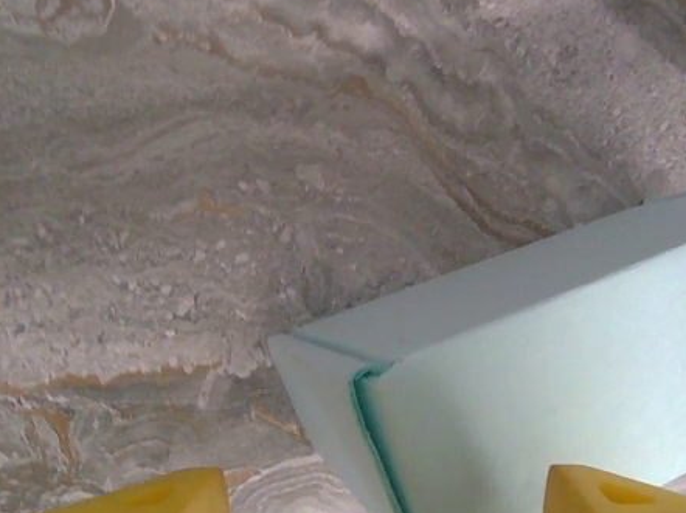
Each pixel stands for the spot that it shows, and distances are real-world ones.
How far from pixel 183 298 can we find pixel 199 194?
32mm

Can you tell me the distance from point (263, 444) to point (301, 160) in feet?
0.301

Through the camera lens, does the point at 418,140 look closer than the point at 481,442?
No

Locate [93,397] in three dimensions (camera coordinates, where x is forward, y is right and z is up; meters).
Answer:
(0.182, -0.073, -0.042)

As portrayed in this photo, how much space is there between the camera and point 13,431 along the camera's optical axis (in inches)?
6.94

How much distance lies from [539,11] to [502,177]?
0.213ft

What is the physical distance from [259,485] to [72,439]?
0.189 feet

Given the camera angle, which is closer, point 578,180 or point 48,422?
point 48,422

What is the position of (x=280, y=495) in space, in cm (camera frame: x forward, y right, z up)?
(19.3, -2.0, -7.6)

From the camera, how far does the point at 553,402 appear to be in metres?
0.099

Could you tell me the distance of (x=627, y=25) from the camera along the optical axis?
0.234 meters

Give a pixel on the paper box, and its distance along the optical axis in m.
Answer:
(647, 351), 0.104 m

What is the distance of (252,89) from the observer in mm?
197

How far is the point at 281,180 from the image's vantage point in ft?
0.650

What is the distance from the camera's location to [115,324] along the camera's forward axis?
184 millimetres

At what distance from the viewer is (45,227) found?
18.1 centimetres

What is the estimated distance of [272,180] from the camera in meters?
0.197

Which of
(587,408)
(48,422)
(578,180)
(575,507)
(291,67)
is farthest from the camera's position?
(578,180)
